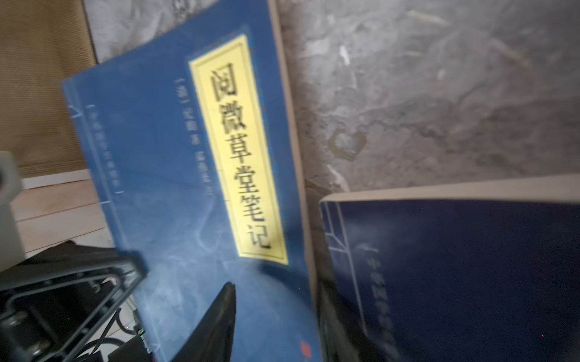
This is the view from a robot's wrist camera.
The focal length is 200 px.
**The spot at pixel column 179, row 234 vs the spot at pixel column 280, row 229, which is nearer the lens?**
spot at pixel column 280, row 229

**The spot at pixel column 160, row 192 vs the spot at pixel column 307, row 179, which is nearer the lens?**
spot at pixel column 307, row 179

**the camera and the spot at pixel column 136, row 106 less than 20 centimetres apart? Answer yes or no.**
Yes.

